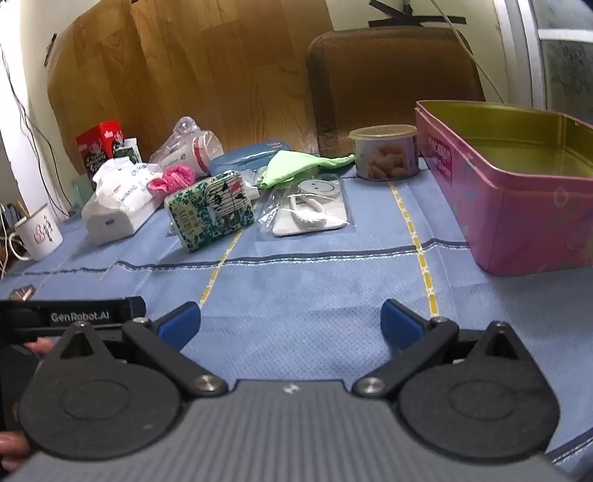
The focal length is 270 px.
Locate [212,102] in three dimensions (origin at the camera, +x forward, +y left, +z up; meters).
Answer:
(0.520, 0.159, 0.286)

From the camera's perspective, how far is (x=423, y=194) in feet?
0.774

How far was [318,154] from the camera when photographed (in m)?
0.477

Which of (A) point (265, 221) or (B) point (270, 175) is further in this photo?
(B) point (270, 175)

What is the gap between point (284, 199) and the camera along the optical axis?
294 mm

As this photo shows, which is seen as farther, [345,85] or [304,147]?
[304,147]

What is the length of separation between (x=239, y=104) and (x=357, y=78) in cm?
24.1

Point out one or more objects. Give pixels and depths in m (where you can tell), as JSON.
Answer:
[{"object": "brown chair", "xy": [389, 81], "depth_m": 0.423}, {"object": "soft green cloth", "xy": [296, 167], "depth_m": 0.310}, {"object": "flat clear packet", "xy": [307, 211]}, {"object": "pink macaron tin", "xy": [519, 207], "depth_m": 0.102}]

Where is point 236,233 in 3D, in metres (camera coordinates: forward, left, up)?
(0.259, 0.048, 0.004)

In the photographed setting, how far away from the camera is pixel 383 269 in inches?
6.64

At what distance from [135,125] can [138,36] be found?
0.733 ft

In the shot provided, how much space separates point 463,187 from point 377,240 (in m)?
0.075

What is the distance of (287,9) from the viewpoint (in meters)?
0.399

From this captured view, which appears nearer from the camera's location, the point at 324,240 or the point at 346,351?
the point at 346,351

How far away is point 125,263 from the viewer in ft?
0.847

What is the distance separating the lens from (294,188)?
12.06 inches

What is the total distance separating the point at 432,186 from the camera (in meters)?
0.246

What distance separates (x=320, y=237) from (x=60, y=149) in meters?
0.846
